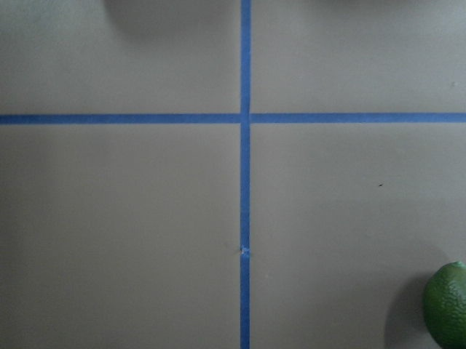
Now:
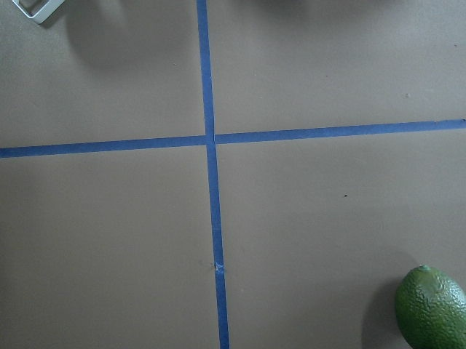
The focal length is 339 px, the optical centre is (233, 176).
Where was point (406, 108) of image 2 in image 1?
[451, 98]
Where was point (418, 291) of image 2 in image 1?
[451, 287]
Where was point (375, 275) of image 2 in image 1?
[404, 269]
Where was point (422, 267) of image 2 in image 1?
[456, 263]
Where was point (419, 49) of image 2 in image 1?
out of view
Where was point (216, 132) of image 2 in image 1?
[252, 111]
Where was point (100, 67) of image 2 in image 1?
[134, 35]
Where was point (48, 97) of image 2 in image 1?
[78, 63]
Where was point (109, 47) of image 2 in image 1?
[145, 14]
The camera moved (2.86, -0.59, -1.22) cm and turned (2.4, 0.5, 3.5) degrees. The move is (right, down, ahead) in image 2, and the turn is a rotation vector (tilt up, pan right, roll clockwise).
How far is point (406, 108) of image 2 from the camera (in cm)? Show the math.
In image 1: (451, 98)
Lens distortion: small
With the camera's turn undone = (451, 98) rotated by (-2.4, -0.5, -3.5) degrees = (440, 100)
Shift in x = 440 - 406 = 34 px
Pixels from centre = 440 - 233 = 207 px
Depth = (focal length * move right - pixels from centre * move ahead) / shift = (339 * 2.86 - 207 * (-1.22)) / 34 = (969.54 - (-252.54)) / 34 = 1222.08 / 34 = 35.9 cm
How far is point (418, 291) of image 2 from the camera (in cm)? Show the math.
In image 1: (451, 287)
Lens distortion: small
With the camera's turn undone = (451, 287) rotated by (-2.4, -0.5, -3.5) degrees = (457, 289)
Shift in x = 457 - 418 = 39 px
Pixels from centre = 457 - 233 = 224 px
Depth = (focal length * move right - pixels from centre * move ahead) / shift = (339 * 2.86 - 224 * (-1.22)) / 39 = (969.54 - (-273.28)) / 39 = 1242.82 / 39 = 31.9 cm
